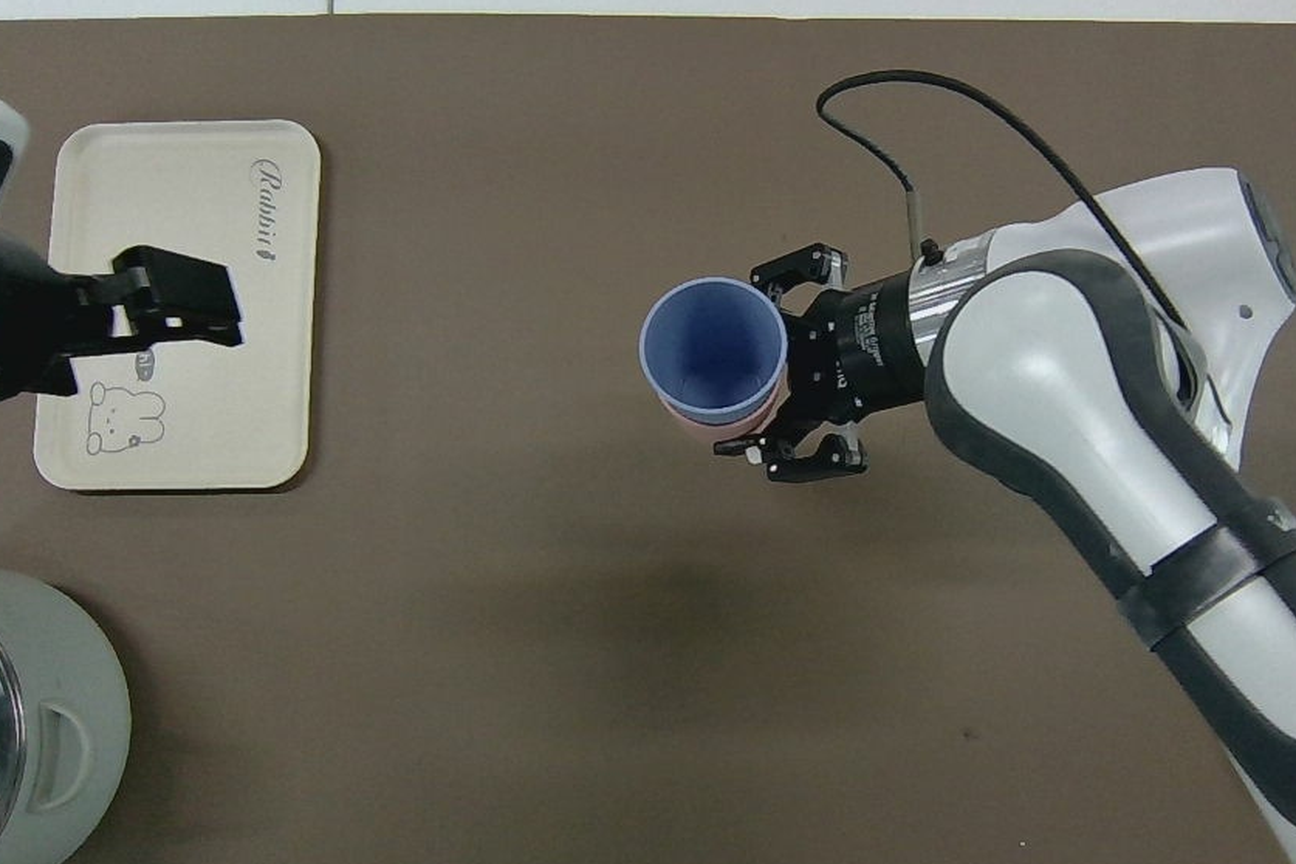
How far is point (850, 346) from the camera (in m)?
0.599
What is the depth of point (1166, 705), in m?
0.840
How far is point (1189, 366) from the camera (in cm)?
45.6
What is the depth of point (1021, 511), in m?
0.853
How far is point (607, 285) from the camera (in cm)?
87.9
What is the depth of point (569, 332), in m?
0.875
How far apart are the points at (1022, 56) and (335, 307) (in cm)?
61.1
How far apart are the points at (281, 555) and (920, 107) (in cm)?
63.8
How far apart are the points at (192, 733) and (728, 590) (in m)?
0.436
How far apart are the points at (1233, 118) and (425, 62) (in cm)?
68.0
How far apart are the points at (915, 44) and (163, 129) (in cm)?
63.3
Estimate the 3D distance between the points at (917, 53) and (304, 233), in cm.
53.2
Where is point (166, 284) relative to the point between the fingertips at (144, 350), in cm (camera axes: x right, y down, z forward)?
6.3, -1.9, -9.1
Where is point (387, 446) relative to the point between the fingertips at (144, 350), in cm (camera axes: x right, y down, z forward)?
1.4, 4.4, 31.0
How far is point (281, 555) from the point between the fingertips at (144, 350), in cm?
32.7
